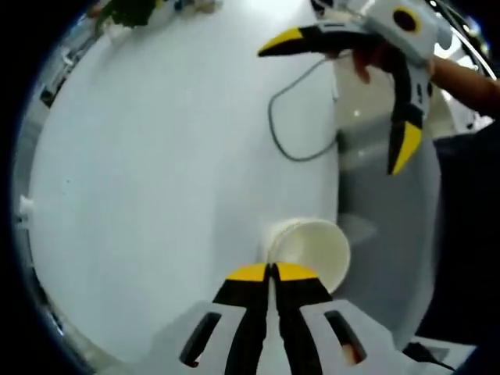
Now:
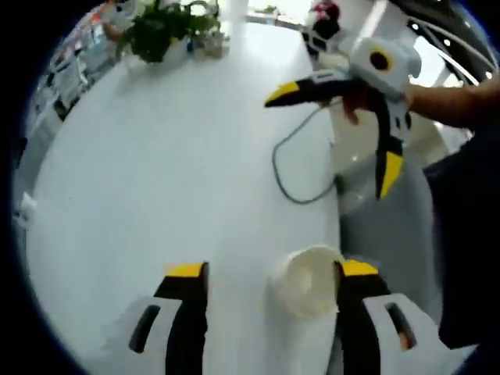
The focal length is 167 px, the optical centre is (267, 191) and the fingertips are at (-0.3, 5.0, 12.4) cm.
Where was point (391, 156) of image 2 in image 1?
[410, 129]
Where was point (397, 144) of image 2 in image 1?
[417, 114]
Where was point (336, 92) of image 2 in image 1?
[346, 45]
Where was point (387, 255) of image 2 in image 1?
[383, 221]
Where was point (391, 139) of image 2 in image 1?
[412, 108]
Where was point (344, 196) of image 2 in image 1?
[345, 154]
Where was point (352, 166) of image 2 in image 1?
[356, 123]
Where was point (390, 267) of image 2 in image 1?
[385, 234]
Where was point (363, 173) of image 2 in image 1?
[369, 134]
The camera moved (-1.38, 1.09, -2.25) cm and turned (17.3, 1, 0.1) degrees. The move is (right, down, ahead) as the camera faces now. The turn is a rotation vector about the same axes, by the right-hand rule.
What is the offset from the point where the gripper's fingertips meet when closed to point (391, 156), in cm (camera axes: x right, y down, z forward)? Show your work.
Same point in image 1: (410, 129)
Lens distortion: too large to triangulate
Depth ≈ 13.2 cm
Right of the camera ≈ 12.6 cm
Down from the camera ≈ -3.6 cm
Offset = (right, down, depth) − fingertips = (12.6, -3.6, 13.2) − (-0.3, 5.0, 12.4) = (12.9, -8.6, 0.8) cm
Would the fingertips close on that exact spot? no
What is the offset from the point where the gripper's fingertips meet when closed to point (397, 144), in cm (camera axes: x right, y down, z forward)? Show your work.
Same point in image 1: (417, 114)
Lens distortion: too large to triangulate
Depth ≈ 13.3 cm
Right of the camera ≈ 13.9 cm
Down from the camera ≈ -5.1 cm
Offset = (right, down, depth) − fingertips = (13.9, -5.1, 13.3) − (-0.3, 5.0, 12.4) = (14.2, -10.1, 0.9) cm
Would the fingertips close on that exact spot? no
